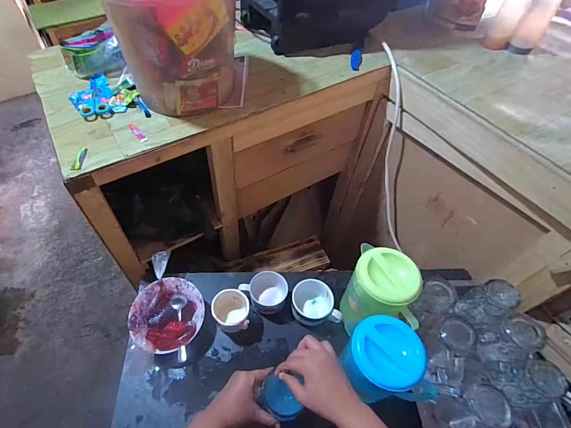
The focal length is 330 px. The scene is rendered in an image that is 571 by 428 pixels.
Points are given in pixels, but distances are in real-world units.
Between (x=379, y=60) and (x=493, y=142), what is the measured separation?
1.075ft

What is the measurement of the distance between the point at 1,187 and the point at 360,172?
2.19 meters

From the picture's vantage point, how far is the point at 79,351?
1.36m

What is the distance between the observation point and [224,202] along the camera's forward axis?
2.804ft

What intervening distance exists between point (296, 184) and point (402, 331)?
0.63 m

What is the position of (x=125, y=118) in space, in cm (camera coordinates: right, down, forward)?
(-34.0, -20.1, 65.5)

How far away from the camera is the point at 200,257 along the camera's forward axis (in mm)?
1041

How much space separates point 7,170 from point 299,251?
2.14m

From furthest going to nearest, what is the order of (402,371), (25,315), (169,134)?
(25,315), (169,134), (402,371)

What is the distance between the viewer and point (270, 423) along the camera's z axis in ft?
1.80

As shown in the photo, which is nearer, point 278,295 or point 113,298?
point 278,295

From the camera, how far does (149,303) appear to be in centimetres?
67.9

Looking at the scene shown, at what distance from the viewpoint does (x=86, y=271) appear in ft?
5.16

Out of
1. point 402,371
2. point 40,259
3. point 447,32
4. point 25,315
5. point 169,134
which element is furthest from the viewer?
point 40,259

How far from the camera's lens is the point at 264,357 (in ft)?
2.27

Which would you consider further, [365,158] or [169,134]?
[365,158]

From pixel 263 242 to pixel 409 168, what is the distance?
0.51 m

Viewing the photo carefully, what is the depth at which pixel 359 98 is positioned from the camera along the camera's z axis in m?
0.88

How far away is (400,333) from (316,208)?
0.86 m

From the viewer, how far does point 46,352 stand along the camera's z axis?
53.22 inches

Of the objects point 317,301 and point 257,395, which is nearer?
point 257,395

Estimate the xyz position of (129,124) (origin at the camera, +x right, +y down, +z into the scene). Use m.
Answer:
(-0.321, -0.184, 0.636)

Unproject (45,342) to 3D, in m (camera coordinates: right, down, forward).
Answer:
(-1.093, 0.584, 1.373)
